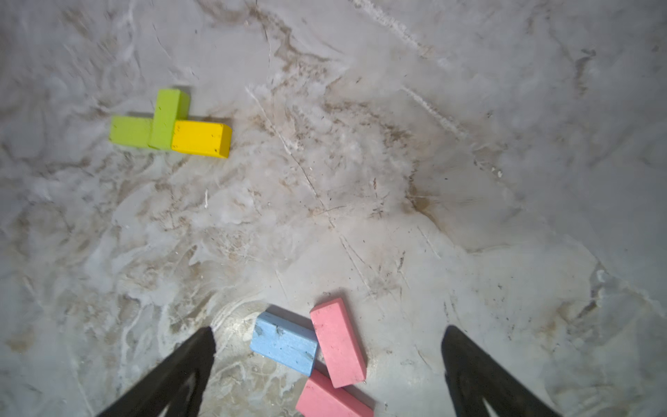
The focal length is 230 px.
1. Guess how far the blue brick at (x=285, y=343) is from the lens.
(A) 20.4 cm
(B) 96.0 cm
(C) 44.3 cm
(D) 9.4 cm
(A)
2. How much distance separates the camera from the point at (x=466, y=215)?
(A) 19.1 cm
(B) 34.5 cm
(C) 112.1 cm
(D) 62.2 cm
(A)
3. From the camera, how far is the point at (x=139, y=34)?
(A) 54.4 cm
(B) 102.6 cm
(C) 28.9 cm
(D) 15.3 cm
(C)
4. what is distance between the point at (x=418, y=114) and the blue brick at (x=285, y=343)
(A) 50.6 cm
(B) 22.0 cm
(C) 33.3 cm
(D) 76.8 cm
(B)
5. Depth-wise, which is further back, the point at (x=51, y=35) or the point at (x=563, y=48)?
(A) the point at (x=563, y=48)
(B) the point at (x=51, y=35)
(B)
6. Of the point at (x=418, y=114) and the point at (x=228, y=215), is the latter farther from the camera?
(A) Yes
(B) No
(A)
7. What's the z-distance of the point at (x=411, y=326) from the camera?
(A) 60.7 cm
(B) 19.5 cm
(C) 107.0 cm
(D) 34.4 cm
(B)
